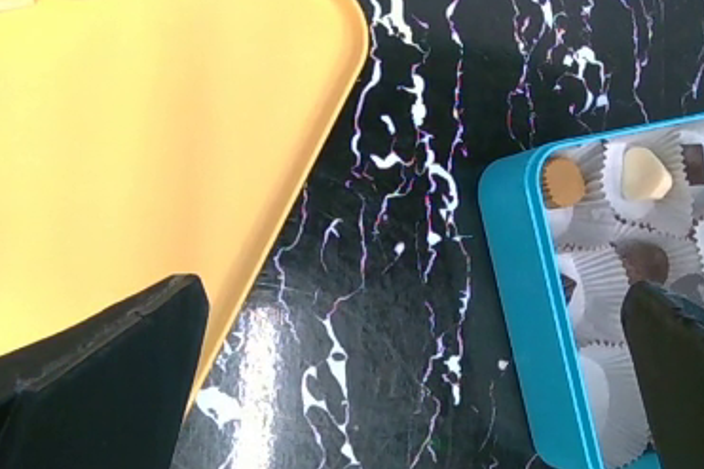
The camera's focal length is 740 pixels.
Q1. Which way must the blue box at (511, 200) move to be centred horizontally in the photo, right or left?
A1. Left.

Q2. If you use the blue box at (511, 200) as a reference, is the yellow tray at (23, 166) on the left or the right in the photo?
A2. Left.

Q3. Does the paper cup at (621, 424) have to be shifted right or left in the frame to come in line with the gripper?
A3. Left.

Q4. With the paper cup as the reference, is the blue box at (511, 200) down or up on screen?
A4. Up.

